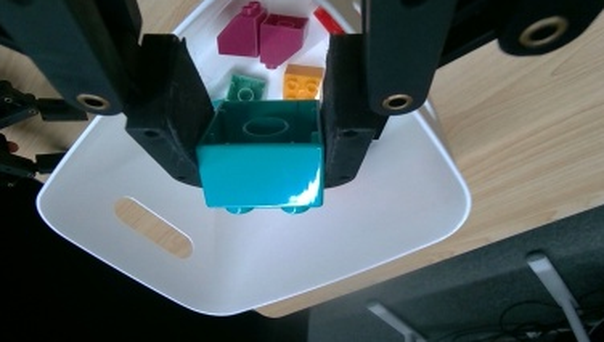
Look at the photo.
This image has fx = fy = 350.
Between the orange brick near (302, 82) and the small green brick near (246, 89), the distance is 51 mm.
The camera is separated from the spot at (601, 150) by 319 mm.
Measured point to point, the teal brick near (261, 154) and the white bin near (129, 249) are 253 mm apart.
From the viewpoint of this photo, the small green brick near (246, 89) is 303 mm away.
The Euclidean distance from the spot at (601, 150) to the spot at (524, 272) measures 1372 mm.
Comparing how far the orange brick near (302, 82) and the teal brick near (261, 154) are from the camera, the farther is the orange brick.
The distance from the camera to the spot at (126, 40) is 70 mm.
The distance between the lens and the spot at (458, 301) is 1636 mm.
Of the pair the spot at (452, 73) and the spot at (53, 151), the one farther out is the spot at (53, 151).
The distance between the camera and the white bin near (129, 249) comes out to 291 mm.
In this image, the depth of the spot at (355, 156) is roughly 85 mm.
